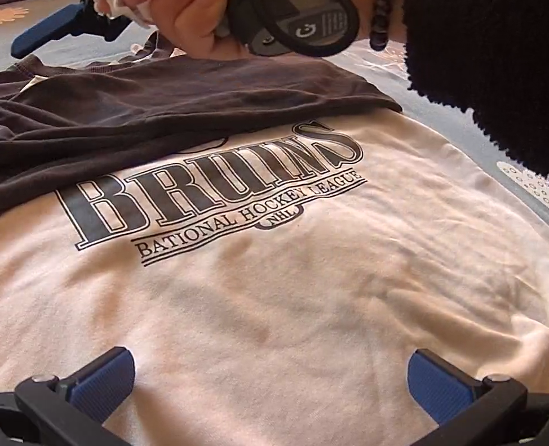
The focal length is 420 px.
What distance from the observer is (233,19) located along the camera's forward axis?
151mm

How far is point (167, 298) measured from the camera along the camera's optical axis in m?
0.192

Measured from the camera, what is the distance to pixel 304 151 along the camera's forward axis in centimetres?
31.4

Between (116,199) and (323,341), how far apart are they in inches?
5.51

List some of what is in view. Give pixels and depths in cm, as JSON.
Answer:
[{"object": "sweatshirt", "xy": [220, 279], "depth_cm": 20.7}]

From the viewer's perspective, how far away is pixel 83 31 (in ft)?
0.759

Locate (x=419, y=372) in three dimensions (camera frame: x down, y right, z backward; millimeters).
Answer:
(50, 49, -130)

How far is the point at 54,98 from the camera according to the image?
300 mm

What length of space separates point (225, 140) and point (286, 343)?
0.175 m

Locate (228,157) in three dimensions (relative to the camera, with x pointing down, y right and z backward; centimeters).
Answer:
(-4.5, -3.1, -28.4)

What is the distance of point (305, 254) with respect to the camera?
231 millimetres

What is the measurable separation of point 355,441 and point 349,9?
6.74 inches

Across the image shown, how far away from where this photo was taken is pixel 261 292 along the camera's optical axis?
208 millimetres

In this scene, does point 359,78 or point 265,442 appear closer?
point 265,442

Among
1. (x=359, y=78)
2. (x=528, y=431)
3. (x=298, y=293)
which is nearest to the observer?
(x=528, y=431)

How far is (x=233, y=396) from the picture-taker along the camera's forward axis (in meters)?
0.160

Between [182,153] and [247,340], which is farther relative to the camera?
[182,153]

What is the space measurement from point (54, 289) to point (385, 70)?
0.537 meters
